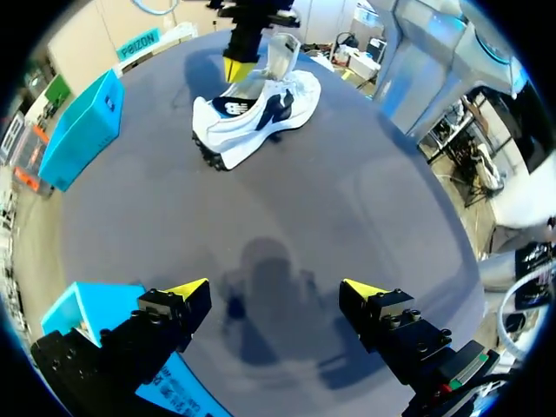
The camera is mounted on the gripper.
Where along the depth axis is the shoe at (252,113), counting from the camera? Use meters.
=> 0.236 meters
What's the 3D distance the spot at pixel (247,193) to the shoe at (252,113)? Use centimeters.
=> 12.3 centimeters
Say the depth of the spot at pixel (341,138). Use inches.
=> 12.9 inches
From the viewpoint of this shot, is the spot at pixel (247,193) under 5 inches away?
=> no
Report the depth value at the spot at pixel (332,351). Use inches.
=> 8.2 inches
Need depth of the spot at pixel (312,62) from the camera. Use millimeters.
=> 435 millimeters
